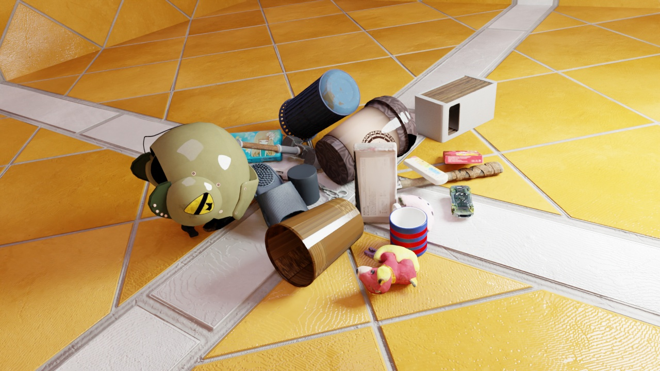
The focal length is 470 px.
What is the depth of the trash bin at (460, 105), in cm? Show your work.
Opposite edges: (416, 124), (496, 92)
True size ≈ 25.6 cm
Size in pixels = √((496 - 416)² + (124 - 92)²) = 86 px
Depth = focal length · true size / size in pixels = 470 · 25.6 / 86 = 139.9 cm
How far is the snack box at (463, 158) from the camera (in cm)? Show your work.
Opposite edges: (443, 157), (482, 157)
True size ≈ 9.9 cm
Size in pixels = 482 - 443 = 39 px
Depth = focal length · true size / size in pixels = 470 · 9.9 / 39 = 119.3 cm
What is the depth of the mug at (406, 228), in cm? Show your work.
Opposite edges: (417, 208), (417, 256)
True size ≈ 9.9 cm
Size in pixels = 256 - 208 = 48 px
Depth = focal length · true size / size in pixels = 470 · 9.9 / 48 = 96.9 cm
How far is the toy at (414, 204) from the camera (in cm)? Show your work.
Opposite edges: (400, 195), (433, 223)
True size ≈ 9.5 cm
Size in pixels = √((433 - 400)² + (223 - 195)²) = 43 px
Depth = focal length · true size / size in pixels = 470 · 9.5 / 43 = 103.8 cm
